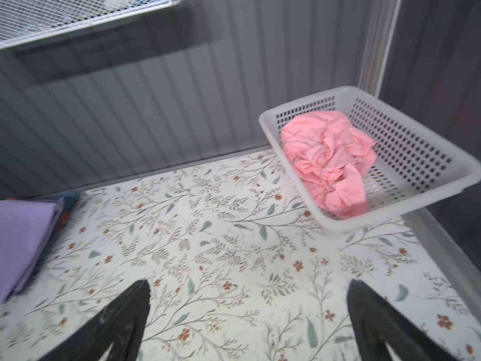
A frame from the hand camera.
the white basket at (423, 169) horizontal side vs hand = Right
range to the white basket at (423, 169) = 15 inches
